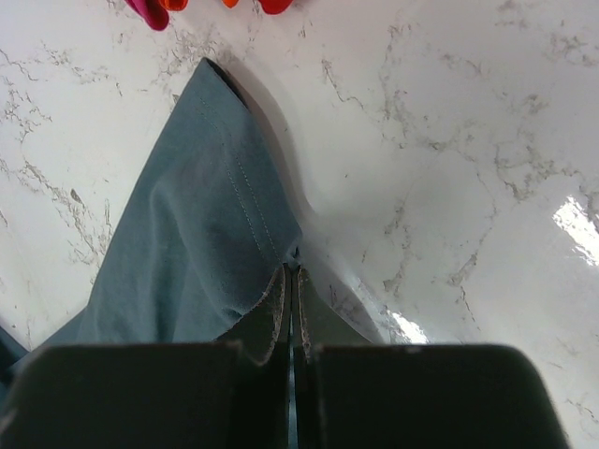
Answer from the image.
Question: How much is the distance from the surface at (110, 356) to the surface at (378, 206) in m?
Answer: 0.136 m.

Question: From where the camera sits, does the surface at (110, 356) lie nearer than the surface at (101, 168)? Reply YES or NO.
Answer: YES.

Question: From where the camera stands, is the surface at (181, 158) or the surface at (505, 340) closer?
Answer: The surface at (505, 340).

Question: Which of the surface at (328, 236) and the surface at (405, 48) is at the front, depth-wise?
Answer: The surface at (405, 48).

